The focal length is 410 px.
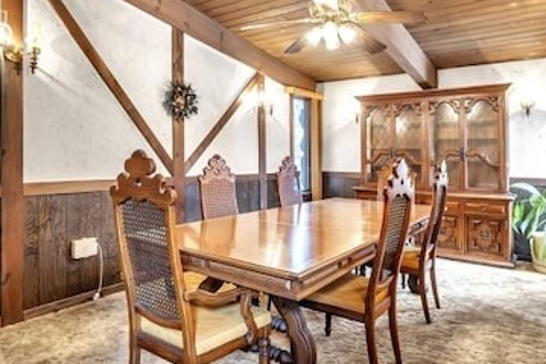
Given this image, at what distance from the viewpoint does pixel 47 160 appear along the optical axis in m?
3.23

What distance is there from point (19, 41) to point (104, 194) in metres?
1.40

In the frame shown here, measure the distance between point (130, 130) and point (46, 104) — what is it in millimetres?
785

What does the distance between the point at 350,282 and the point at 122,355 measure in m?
1.45

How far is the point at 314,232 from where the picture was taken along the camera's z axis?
2422mm

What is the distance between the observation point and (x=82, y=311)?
3252 mm

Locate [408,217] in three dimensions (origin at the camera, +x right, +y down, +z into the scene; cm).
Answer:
(73, 18, 227)

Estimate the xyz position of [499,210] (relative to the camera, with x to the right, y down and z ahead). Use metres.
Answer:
(2.40, 0.29, 4.49)

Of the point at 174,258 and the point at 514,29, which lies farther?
the point at 514,29

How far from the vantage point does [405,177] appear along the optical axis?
226 centimetres

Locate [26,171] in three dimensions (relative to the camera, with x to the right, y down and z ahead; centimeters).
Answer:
(-191, -9, 309)

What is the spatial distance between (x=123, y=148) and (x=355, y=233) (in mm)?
2393

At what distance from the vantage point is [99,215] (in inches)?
142

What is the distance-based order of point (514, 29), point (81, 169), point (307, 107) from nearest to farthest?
point (81, 169) → point (514, 29) → point (307, 107)

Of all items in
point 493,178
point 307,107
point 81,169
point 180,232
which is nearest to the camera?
point 180,232

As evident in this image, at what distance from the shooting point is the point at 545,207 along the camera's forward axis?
14.4 feet

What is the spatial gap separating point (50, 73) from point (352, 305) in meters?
2.83

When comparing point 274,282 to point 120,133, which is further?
point 120,133

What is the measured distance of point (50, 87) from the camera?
3.18 metres

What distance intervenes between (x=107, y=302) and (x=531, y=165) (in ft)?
15.5

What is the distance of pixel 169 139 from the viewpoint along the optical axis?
4.17 m

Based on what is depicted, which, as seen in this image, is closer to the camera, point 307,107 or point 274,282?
point 274,282

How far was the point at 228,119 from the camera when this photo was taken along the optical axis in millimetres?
4863
